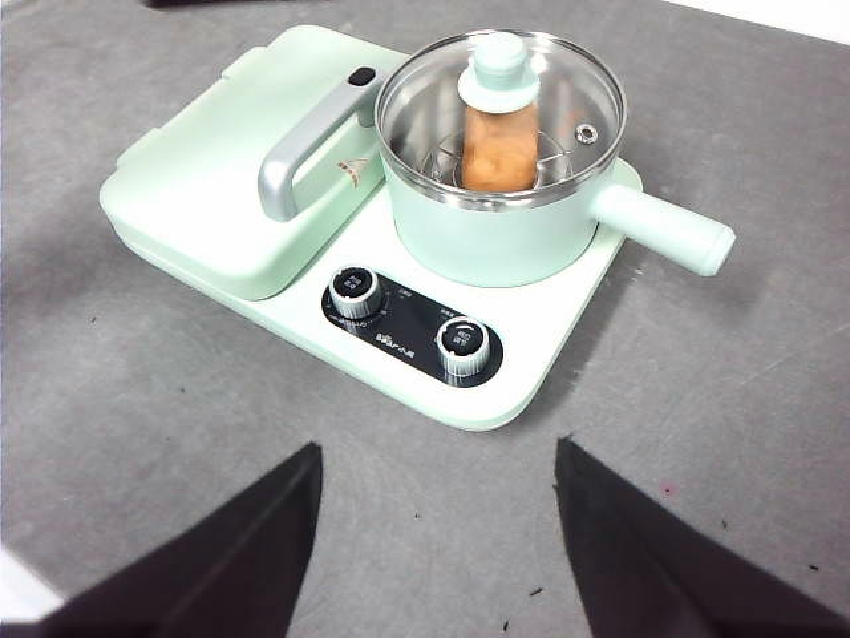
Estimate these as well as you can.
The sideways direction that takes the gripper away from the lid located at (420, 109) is right.
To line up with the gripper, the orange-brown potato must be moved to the left in this image.
